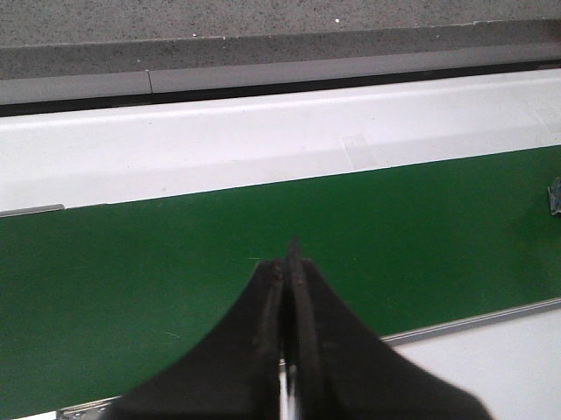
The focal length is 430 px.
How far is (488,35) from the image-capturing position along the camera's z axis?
20.69 inches

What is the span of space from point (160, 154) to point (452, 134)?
1.159 ft

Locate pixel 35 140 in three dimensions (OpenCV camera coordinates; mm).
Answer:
(-258, -53, 454)

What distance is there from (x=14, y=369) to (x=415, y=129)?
46.6 centimetres

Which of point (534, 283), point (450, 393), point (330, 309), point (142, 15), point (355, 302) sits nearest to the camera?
point (450, 393)

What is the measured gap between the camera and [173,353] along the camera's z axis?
30.5cm

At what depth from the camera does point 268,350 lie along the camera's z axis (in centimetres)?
7.7

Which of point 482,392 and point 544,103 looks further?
point 544,103

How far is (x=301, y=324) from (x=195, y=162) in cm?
39.9

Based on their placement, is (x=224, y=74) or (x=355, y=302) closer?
(x=355, y=302)

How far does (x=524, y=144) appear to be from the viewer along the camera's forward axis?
0.546m

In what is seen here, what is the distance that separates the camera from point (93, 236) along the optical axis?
342mm

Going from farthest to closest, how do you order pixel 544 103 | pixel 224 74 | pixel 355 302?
pixel 544 103 → pixel 224 74 → pixel 355 302

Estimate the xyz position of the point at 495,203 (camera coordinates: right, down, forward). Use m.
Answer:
(0.203, 0.012, 0.409)

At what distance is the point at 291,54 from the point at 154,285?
0.952 ft

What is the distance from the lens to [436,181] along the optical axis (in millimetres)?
414

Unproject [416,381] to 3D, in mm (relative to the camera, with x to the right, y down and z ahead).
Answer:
(19, 27, 61)

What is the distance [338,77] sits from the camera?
0.553 metres

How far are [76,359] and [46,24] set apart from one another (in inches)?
12.12

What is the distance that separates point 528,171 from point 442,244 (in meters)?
0.138

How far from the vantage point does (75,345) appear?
0.300m

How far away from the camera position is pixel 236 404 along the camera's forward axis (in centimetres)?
5.6

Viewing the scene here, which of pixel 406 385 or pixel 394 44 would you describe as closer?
pixel 406 385
